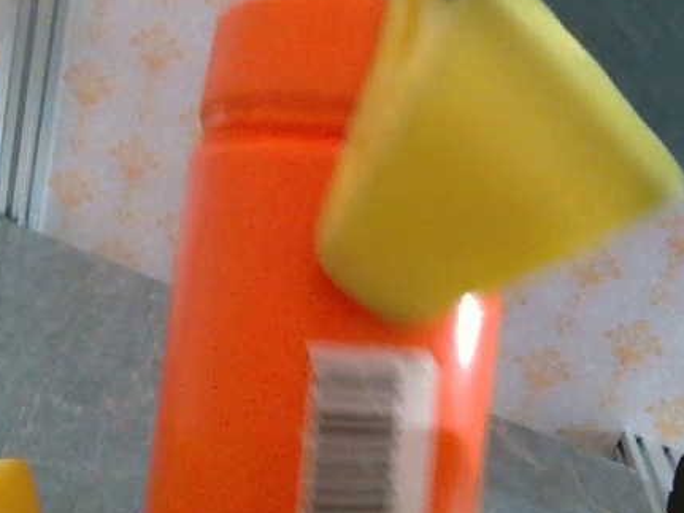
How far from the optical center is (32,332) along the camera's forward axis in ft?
1.670

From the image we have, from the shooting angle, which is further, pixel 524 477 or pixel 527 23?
pixel 524 477

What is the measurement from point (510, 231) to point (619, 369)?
25.21 inches

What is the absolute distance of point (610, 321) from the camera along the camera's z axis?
2.063 feet

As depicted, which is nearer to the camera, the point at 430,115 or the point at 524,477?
the point at 430,115

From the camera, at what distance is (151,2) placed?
0.641m

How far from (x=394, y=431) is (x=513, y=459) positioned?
513 millimetres

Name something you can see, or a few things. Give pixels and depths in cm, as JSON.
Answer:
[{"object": "barcode label", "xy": [357, 493], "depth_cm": 8.0}, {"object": "bottle", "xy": [326, 350], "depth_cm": 8.1}]

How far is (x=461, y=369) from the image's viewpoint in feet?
0.280

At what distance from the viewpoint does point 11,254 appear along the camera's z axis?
615 mm

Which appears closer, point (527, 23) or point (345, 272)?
point (527, 23)

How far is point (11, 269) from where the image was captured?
589 mm

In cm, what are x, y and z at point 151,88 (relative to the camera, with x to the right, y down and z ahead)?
(-20.3, -18.0, 66.6)

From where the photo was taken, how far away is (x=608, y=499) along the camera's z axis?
534mm

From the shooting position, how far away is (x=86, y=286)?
60.2 centimetres

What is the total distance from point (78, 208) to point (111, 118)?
4.62 inches

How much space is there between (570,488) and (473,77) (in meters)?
0.552

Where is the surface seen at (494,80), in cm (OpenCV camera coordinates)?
(1.5, -1.8, 6.2)
